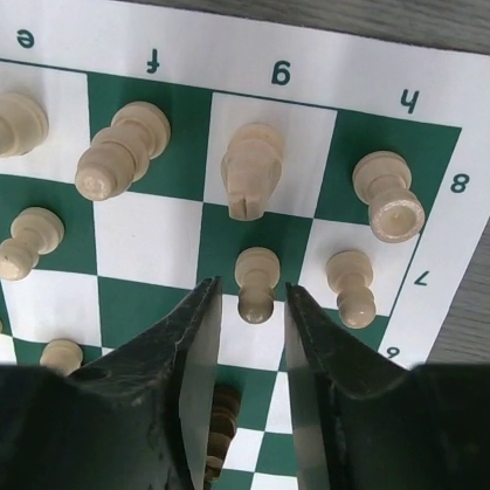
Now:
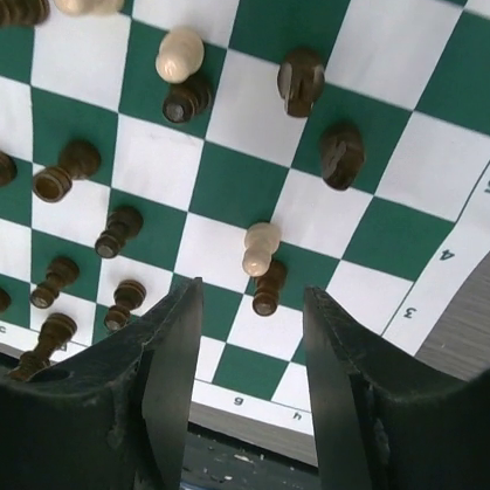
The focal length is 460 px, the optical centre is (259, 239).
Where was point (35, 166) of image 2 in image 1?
out of view
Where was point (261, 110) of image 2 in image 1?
hidden
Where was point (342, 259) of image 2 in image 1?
[255, 472]
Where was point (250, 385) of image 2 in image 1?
out of view
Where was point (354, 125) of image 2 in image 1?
[230, 386]
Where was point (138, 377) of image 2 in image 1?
on the gripper
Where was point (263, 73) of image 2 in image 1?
hidden
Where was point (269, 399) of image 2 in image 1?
out of view
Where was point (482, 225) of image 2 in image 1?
hidden
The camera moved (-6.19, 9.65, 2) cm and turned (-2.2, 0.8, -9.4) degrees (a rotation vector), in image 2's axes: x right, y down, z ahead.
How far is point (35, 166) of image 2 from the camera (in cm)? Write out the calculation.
Same point in image 1: out of view, so can't triangulate
Estimated depth: about 20.7 cm
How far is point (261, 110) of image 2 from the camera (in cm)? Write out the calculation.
Same point in image 1: hidden, so can't triangulate
Estimated depth: about 18.0 cm
